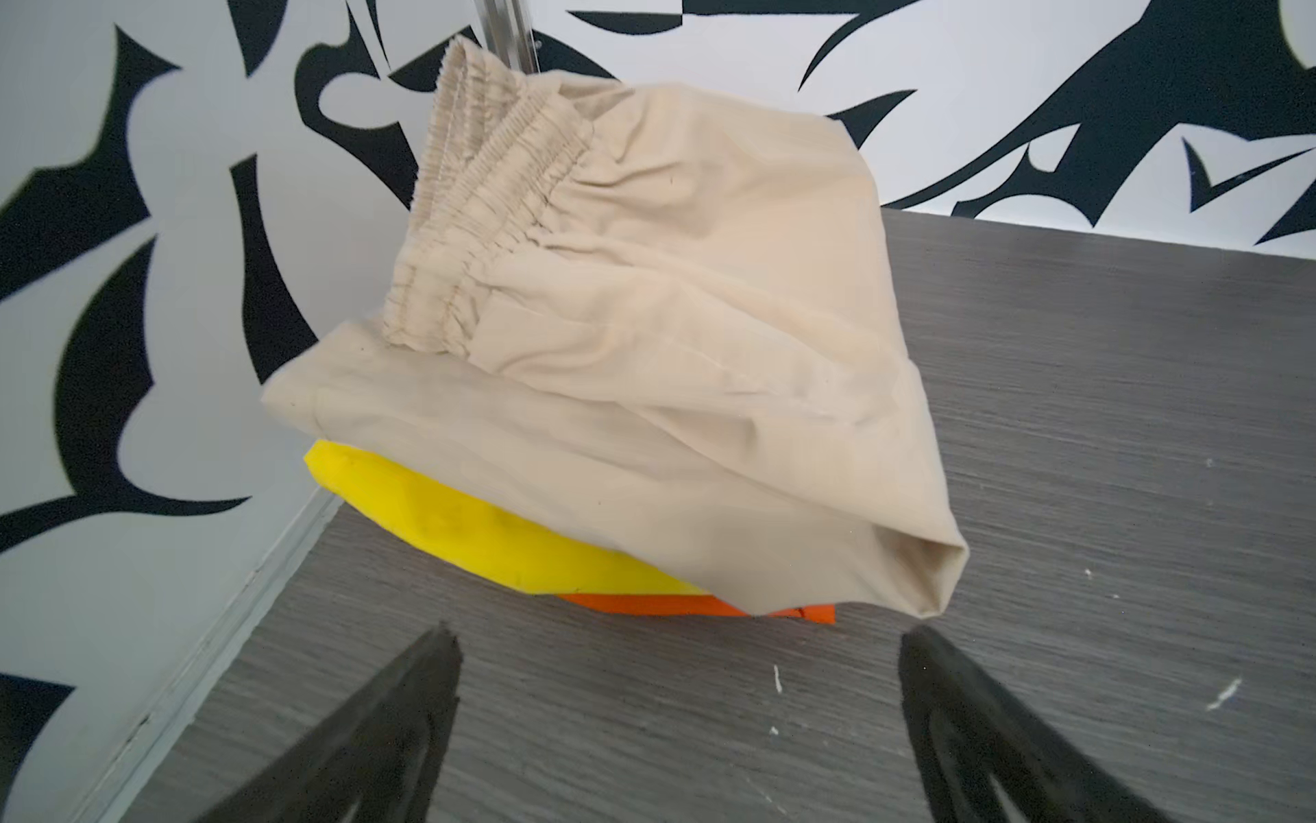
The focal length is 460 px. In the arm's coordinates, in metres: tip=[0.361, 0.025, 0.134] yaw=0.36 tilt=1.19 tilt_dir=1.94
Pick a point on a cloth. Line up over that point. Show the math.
Cloth: at (632, 361)
Spot straight below the gripper: (674, 745)
Offset right in the picture ≈ -0.015 m
Offset up in the picture ≈ 0.106 m
Picture right, in the arm's axes = (cos(yaw), sin(yaw)) = (cos(0.36), sin(0.36)) = (0.936, 0.352)
Picture up, in the arm's axes = (-sin(yaw), cos(yaw)) = (-0.352, 0.936)
Move = offset right · picture right + offset up · picture up = -0.015 · (0.936, 0.352) + 0.106 · (-0.352, 0.936) = (-0.051, 0.094) m
Goal = tip + move = (0.361, 0.025) + (-0.051, 0.094) = (0.310, 0.119) m
Distance to move = √((-0.051)² + 0.094²) = 0.107 m
Already lined up (within 0.02 m)? 0.107 ≥ 0.02, so no
